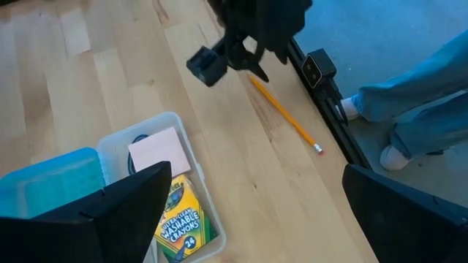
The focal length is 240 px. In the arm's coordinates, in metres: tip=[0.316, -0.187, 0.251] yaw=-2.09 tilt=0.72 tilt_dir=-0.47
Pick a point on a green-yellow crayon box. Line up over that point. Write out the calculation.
Green-yellow crayon box: pixel (179, 215)
Going straight down, the gripper lands at: (251, 209)
Gap right in the image ≈ -0.097 m
Gap up in the image ≈ -0.009 m
Image right, in the arm's axes = (cos(yaw), sin(yaw)) = (cos(-2.09), sin(-2.09)) = (-0.496, -0.868)
Image up, in the arm's axes = (-sin(yaw), cos(yaw)) = (0.868, -0.496)
Move = gap right * image right + gap up * image up = -0.097 * (-0.496, -0.868) + (-0.009) * (0.868, -0.496) = (0.040, 0.089) m
Goal = tip + move = (0.316, -0.187) + (0.040, 0.089) = (0.356, -0.098) m
Distance to move = sqrt(0.040^2 + 0.089^2) = 0.098 m
Lined up to begin with (within 0.02 m)? 0.098 >= 0.02, so no
